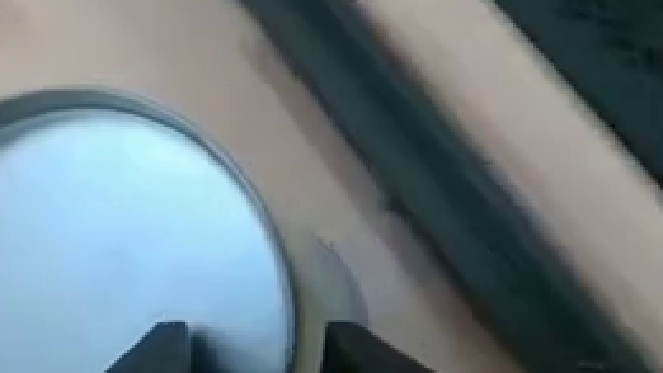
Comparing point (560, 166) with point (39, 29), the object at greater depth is point (39, 29).
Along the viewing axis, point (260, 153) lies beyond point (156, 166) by 4in.
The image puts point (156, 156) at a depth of 4in.
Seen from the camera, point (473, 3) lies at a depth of 7in.
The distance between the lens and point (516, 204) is 7in.
